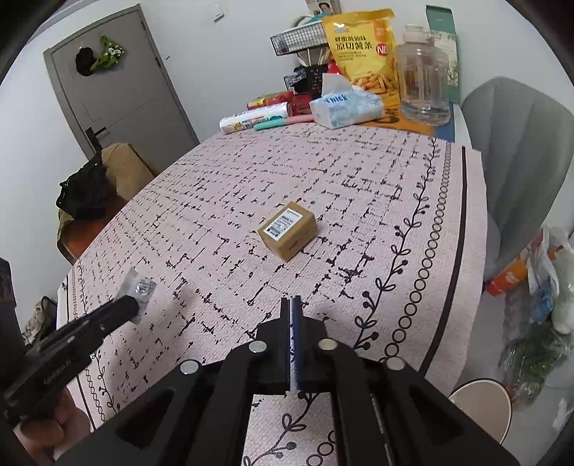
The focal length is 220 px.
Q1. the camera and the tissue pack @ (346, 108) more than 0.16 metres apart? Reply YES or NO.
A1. YES

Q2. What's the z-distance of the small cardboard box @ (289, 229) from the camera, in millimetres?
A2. 193 millimetres

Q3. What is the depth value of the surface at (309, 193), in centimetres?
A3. 26.4 centimetres

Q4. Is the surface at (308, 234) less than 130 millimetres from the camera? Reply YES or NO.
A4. NO

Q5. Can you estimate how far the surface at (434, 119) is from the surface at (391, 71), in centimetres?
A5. 19.0 centimetres

